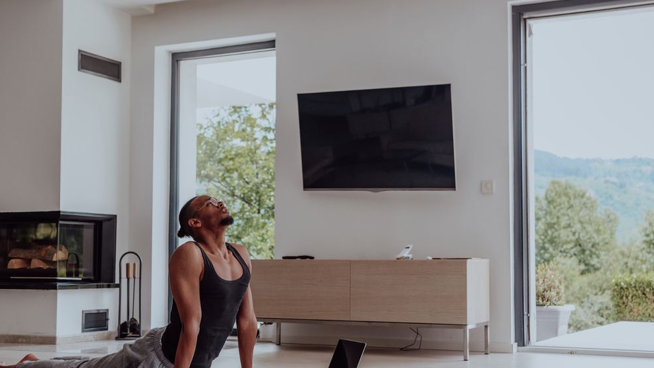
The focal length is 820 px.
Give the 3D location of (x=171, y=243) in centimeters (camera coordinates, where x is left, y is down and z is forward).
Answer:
(130, 50, 685)

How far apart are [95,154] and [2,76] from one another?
3.09 feet

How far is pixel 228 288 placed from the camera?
328 cm

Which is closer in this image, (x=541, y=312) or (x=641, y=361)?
(x=641, y=361)

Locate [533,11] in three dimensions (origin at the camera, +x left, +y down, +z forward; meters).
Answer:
(-1.43, -1.19, 5.63)

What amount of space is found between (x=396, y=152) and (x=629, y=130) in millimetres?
5910

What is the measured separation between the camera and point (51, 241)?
6194 millimetres

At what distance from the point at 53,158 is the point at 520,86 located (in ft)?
11.5

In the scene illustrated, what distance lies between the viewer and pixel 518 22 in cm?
567

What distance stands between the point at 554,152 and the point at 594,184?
0.77 metres

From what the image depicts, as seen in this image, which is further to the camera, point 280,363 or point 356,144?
point 356,144

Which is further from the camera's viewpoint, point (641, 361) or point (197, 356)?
point (641, 361)

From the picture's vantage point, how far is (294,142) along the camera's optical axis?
624 cm

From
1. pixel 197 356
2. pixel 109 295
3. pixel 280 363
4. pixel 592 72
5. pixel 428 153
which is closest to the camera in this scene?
pixel 197 356

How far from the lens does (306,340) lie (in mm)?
5967

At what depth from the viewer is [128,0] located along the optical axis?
21.6 feet

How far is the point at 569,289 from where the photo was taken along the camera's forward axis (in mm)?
10891

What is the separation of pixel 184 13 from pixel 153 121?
3.04 feet

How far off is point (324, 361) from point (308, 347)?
927 mm

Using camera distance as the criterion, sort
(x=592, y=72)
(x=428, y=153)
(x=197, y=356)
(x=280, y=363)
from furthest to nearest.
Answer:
1. (x=592, y=72)
2. (x=428, y=153)
3. (x=280, y=363)
4. (x=197, y=356)

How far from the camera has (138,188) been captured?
22.4ft

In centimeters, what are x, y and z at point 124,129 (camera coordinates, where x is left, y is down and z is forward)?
(168, -45, 685)

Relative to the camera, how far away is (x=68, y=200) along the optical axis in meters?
6.27
